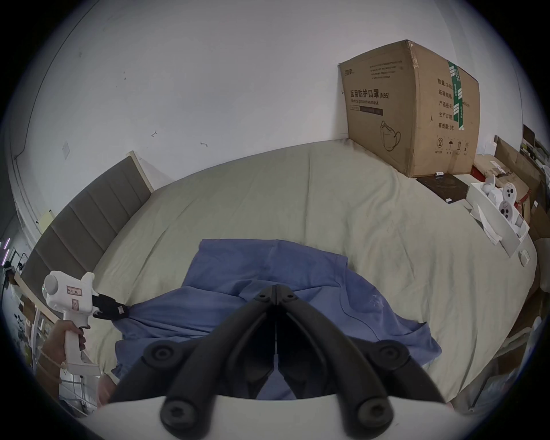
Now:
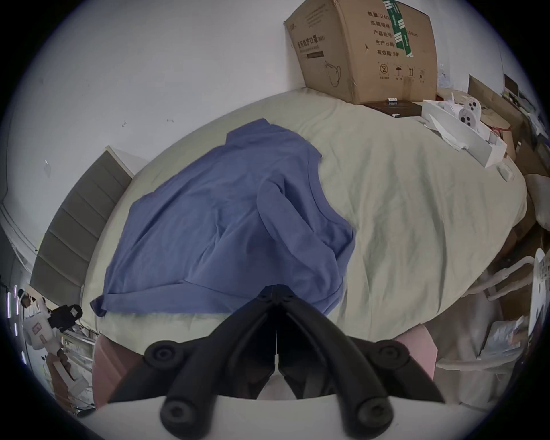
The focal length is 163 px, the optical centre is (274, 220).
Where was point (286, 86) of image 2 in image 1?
[330, 135]
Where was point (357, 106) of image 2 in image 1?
[412, 182]
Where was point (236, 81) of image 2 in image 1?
[281, 119]
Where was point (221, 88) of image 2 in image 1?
[264, 124]
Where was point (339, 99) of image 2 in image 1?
[391, 166]
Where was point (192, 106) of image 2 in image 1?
[230, 136]
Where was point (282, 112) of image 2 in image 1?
[337, 173]
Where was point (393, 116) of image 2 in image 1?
[446, 201]
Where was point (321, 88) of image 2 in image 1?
[368, 146]
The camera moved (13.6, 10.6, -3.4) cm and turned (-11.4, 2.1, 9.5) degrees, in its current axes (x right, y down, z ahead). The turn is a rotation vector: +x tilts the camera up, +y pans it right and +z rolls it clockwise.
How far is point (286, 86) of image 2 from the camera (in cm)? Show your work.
Match in image 1: (330, 135)
Lens distortion: too large to triangulate
Depth ≈ 82.1 cm
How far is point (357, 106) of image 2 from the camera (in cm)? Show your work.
Match in image 1: (412, 182)
Lens distortion: too large to triangulate
Depth ≈ 42.2 cm
